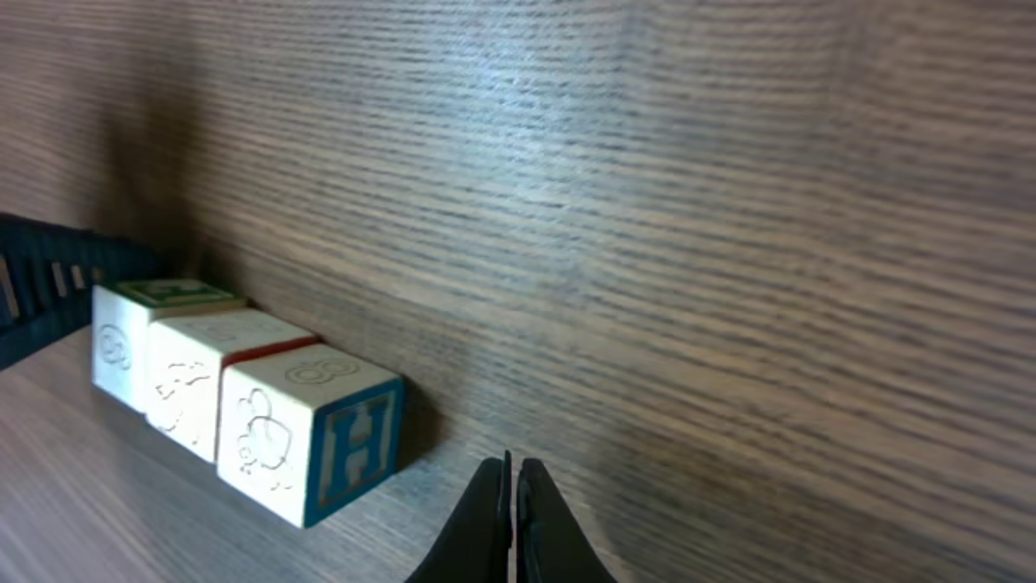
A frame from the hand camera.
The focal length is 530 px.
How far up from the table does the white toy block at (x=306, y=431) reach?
3.0 centimetres
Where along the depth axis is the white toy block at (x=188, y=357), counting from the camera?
12.6 centimetres
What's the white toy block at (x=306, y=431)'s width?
4.1 centimetres
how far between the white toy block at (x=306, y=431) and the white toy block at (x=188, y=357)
4.1 centimetres
